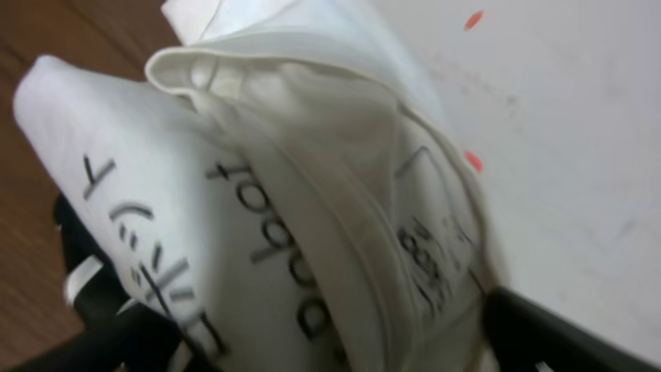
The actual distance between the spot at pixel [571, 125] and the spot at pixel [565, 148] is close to 0.017m.
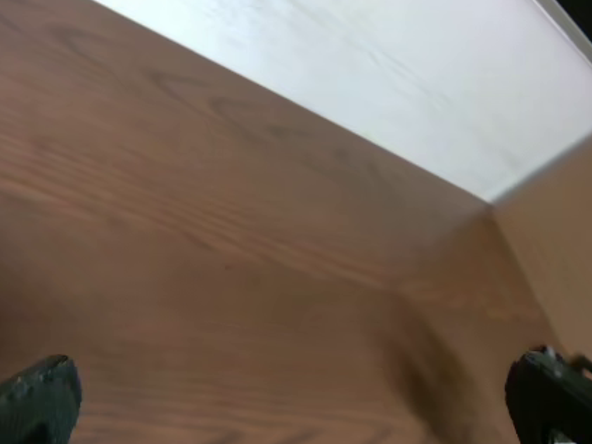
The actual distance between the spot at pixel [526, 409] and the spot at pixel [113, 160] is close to 0.446m.
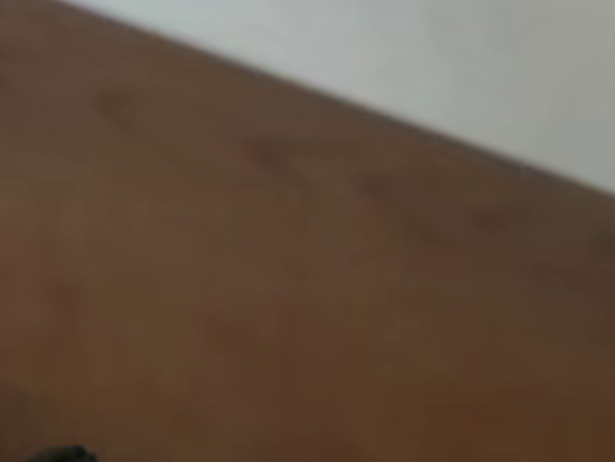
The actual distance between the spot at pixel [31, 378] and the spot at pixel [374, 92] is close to 0.395m.
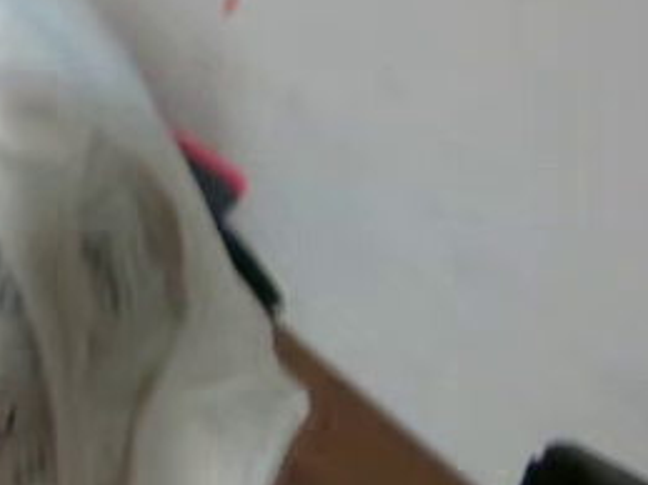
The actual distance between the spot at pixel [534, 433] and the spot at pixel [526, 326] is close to 0.086m.
